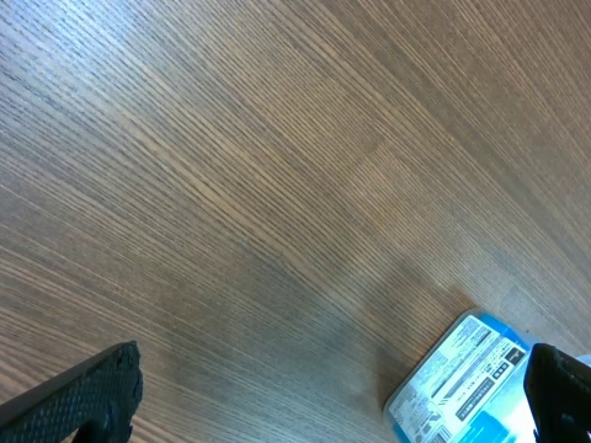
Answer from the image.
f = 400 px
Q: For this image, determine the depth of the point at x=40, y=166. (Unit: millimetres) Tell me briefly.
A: The camera depth at the point at x=40, y=166 is 202 millimetres.
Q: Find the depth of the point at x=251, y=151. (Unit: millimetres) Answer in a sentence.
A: The camera is separated from the point at x=251, y=151 by 224 millimetres.
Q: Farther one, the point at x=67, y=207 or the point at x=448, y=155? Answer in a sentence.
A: Seen from the camera, of the point at x=67, y=207 and the point at x=448, y=155 the further one is the point at x=448, y=155.
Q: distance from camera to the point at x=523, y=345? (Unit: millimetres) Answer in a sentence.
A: The estimated depth of the point at x=523, y=345 from the camera is 250 millimetres.
